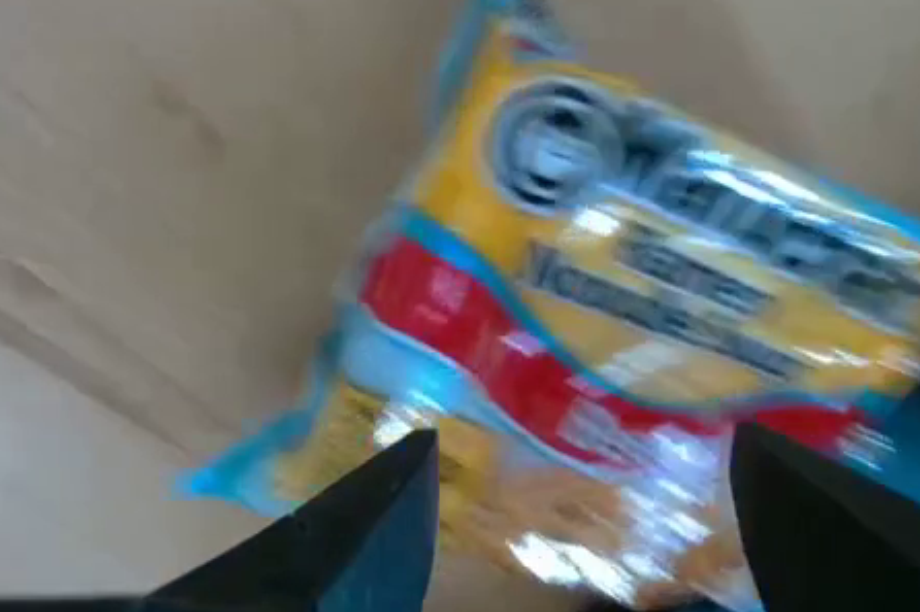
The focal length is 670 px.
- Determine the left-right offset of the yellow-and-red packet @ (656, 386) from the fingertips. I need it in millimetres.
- 16 mm right.
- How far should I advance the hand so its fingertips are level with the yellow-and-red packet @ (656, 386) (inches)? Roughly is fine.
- About 1 in.
